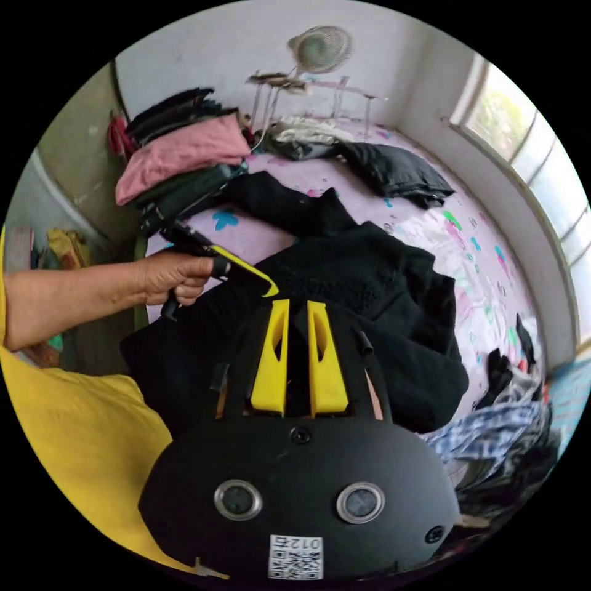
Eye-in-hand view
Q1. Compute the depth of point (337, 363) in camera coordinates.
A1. 7.3 cm

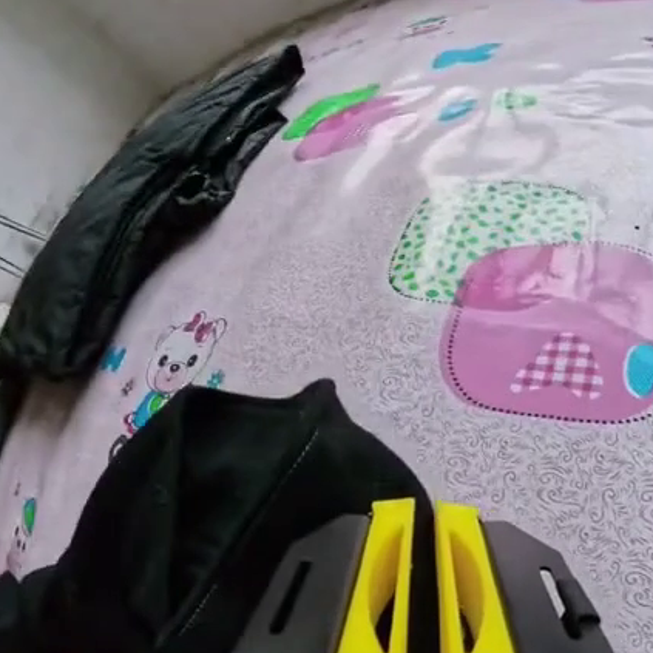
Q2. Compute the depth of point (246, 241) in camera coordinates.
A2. 48.7 cm

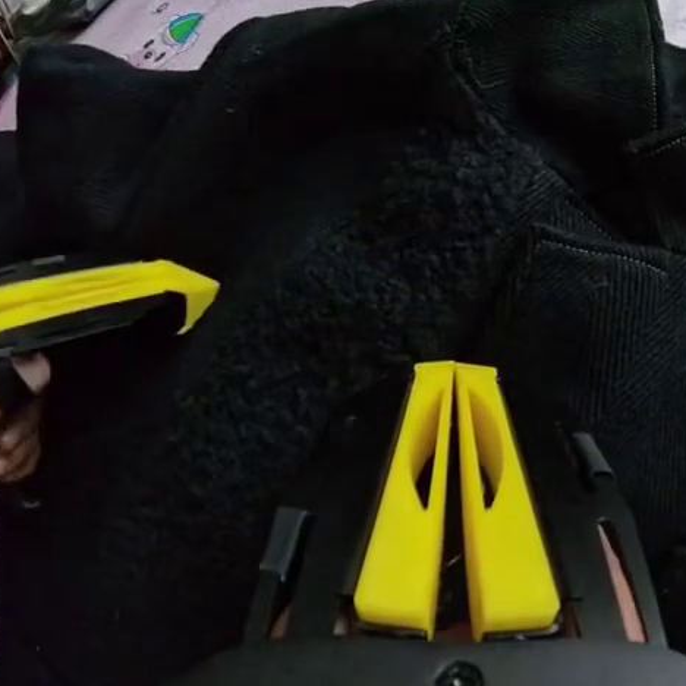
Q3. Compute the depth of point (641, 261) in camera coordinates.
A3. 14.2 cm

